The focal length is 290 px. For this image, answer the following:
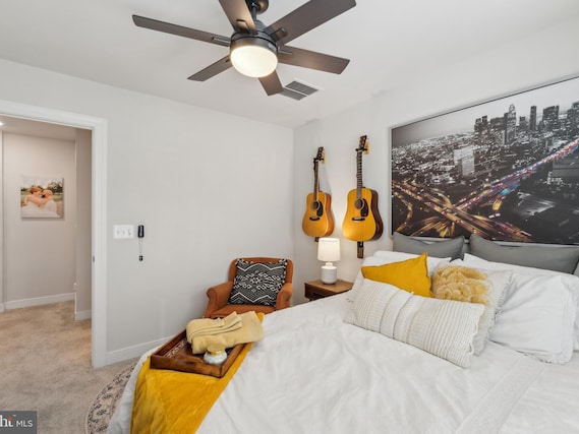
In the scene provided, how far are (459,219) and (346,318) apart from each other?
3.83ft

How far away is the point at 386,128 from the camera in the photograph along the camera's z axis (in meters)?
2.71

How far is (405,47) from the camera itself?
199cm

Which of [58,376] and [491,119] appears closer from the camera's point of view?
[491,119]

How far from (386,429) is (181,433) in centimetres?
61

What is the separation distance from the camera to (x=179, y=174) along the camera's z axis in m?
2.96

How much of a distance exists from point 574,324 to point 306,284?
203 centimetres

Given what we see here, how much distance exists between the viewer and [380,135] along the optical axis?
2765 millimetres

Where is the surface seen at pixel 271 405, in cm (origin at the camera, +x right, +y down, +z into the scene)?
(-6, 63, 98)

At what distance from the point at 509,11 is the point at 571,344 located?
5.80 feet

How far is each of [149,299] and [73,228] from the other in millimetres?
2578

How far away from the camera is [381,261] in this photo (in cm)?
218

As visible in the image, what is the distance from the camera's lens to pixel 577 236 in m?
1.65

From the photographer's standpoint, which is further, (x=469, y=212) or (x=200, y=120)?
(x=200, y=120)

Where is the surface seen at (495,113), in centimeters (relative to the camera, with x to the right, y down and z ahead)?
(141, -71, 199)

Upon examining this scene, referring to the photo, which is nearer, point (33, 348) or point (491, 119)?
point (491, 119)

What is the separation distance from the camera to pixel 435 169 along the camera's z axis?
2.32 m

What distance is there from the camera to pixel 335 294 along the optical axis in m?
2.73

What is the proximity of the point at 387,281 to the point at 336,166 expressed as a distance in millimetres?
1713

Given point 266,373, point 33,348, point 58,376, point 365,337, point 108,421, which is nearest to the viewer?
point 266,373

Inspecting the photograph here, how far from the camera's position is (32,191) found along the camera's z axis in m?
4.14

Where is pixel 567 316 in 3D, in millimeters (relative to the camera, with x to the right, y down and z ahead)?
(1287, 462, 1341)

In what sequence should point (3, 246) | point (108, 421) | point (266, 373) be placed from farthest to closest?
point (3, 246), point (108, 421), point (266, 373)
